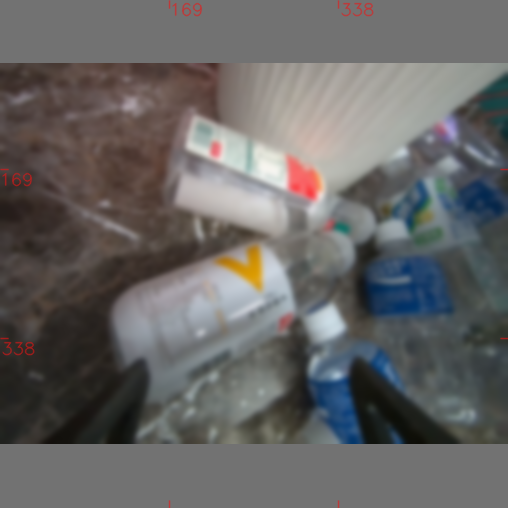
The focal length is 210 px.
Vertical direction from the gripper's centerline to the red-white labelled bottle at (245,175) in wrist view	up
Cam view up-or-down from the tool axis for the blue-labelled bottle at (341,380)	down
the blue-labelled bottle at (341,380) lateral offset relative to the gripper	65 millimetres to the right
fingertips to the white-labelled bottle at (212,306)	18 millimetres to the left / 5 millimetres up / 32 millimetres forward
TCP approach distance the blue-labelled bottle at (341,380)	30 millimetres
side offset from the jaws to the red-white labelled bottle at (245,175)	1 millimetre to the right
